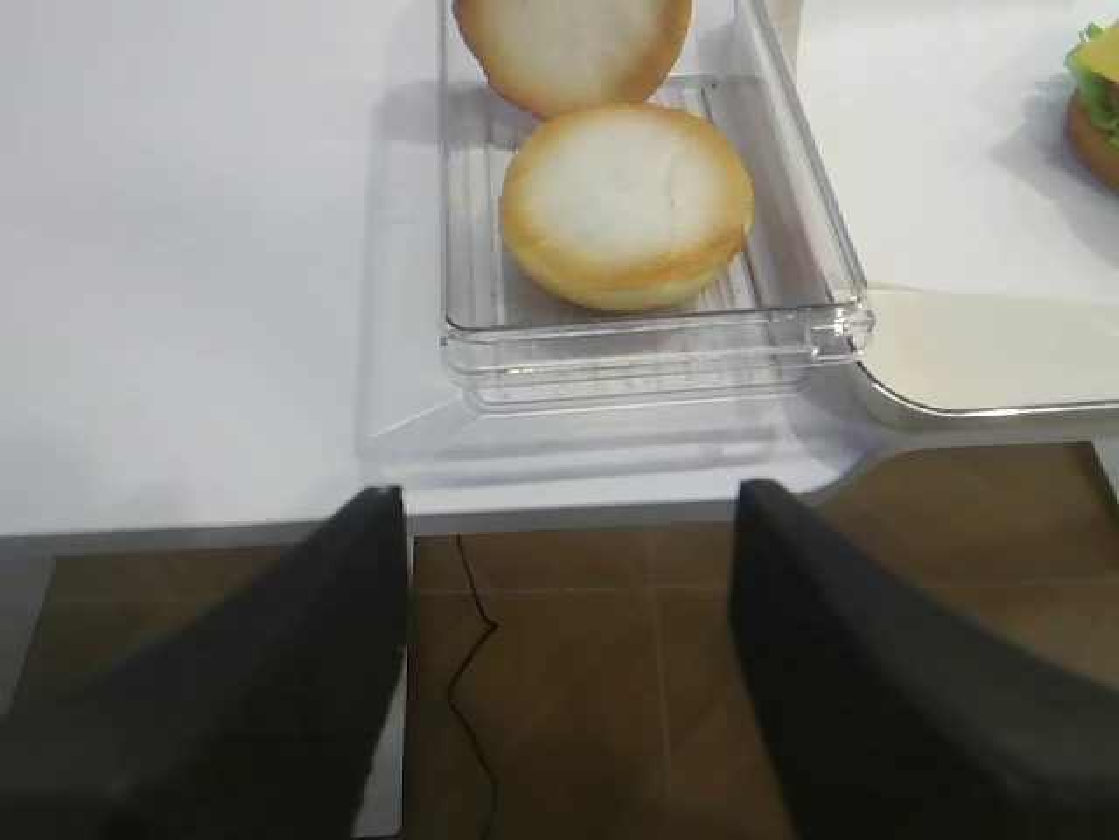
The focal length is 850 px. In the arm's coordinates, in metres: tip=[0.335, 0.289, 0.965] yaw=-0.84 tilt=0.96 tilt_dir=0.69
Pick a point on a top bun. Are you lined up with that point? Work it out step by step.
Top bun: pixel (556, 56)
Where the gripper would land if lowered straight down: (537, 761)
Error right in the image ≈ 0.006 m
Error up in the image ≈ 0.267 m
Image right, in the arm's axes = (cos(yaw), sin(yaw)) = (cos(-0.84), sin(-0.84)) = (0.667, -0.745)
Image up, in the arm's axes = (-sin(yaw), cos(yaw)) = (0.745, 0.667)
Move = error right × image right + error up × image up = 0.006 × (0.667, -0.745) + 0.267 × (0.745, 0.667) = (0.203, 0.174) m
Goal = tip + move = (0.335, 0.289) + (0.203, 0.174) = (0.538, 0.463) m
Distance to move = √(0.203² + 0.174²) = 0.267 m
Lined up (within 0.02 m)? 0.267 ≥ 0.02, so no
